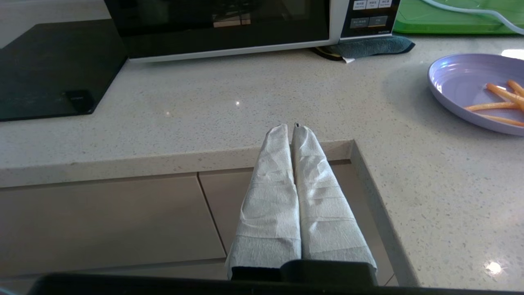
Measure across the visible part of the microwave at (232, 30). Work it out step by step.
Physical size ≈ 47.2 cm
Opposite edges: (117, 30), (391, 30)
Apparent size = 391 − 117 = 274 px
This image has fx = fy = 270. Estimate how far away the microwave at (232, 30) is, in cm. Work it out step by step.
Depth = focal length × physical size / apparent size = 270 × 47.2 / 274 = 46.5 cm
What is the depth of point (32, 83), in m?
0.483
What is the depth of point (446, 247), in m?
0.235
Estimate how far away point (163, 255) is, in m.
0.512
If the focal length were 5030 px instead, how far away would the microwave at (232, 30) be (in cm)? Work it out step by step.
Depth = focal length × physical size / apparent size = 5030 × 47.2 / 274 = 866.5 cm
